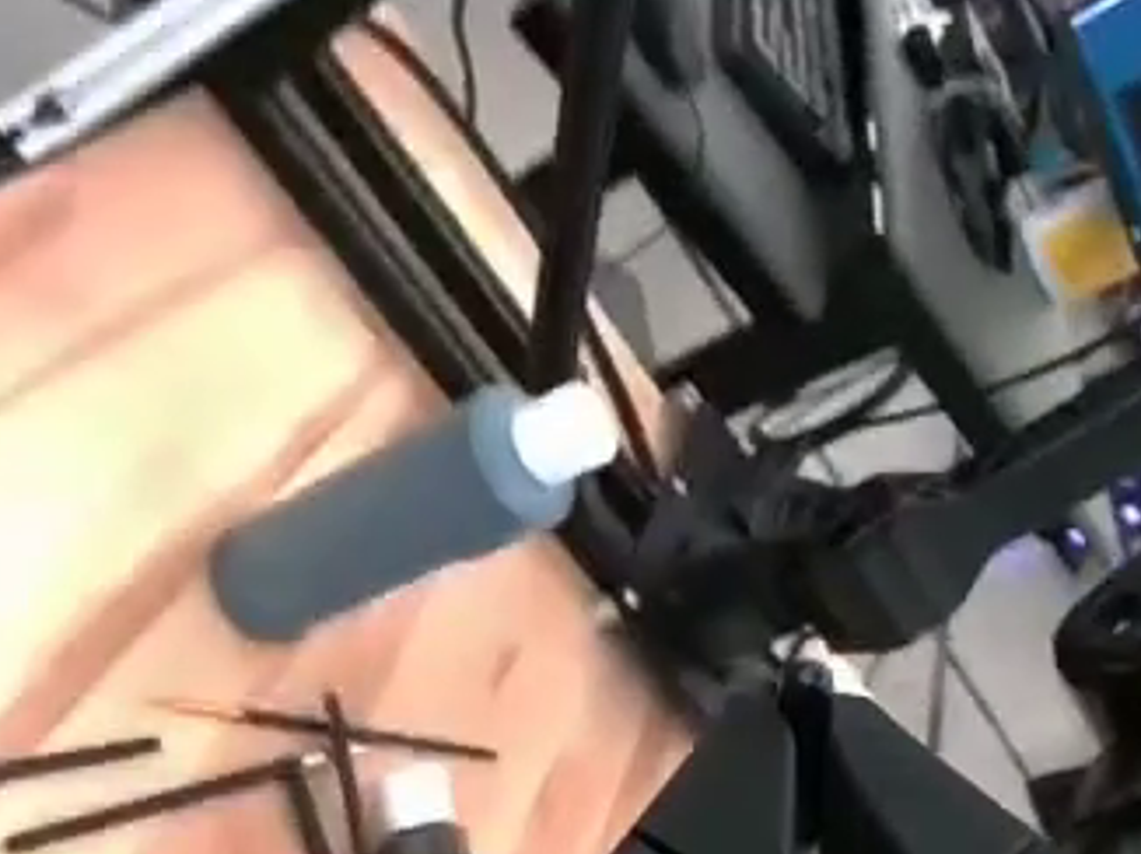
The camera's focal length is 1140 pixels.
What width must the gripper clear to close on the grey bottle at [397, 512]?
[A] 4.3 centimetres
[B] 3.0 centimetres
A

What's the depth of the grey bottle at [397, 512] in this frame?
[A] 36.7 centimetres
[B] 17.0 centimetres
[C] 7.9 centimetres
A

